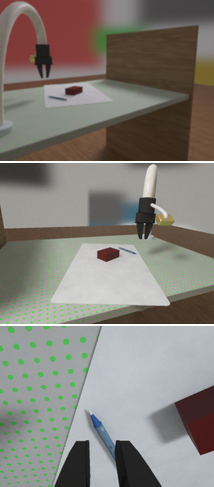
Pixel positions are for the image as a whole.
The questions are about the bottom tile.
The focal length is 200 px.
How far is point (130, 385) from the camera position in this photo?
8.86 inches

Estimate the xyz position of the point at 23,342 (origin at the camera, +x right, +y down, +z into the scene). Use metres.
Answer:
(-0.078, -0.060, 0.183)

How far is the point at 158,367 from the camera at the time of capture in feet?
0.706

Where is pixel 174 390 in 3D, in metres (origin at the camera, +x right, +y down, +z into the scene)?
(0.074, -0.018, 0.236)

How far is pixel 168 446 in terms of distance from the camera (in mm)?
295

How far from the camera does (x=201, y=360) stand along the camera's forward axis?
216 millimetres

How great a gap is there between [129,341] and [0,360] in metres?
0.127

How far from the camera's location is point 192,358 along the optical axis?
0.214 m

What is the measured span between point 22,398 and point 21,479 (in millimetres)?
164

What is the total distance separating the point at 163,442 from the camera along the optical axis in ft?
0.951

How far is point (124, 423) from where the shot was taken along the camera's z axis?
259mm

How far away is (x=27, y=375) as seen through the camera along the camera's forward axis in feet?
0.669

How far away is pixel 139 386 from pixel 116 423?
0.058 meters

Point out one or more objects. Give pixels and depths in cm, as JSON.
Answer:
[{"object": "pen", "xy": [103, 434], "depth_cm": 25.2}]
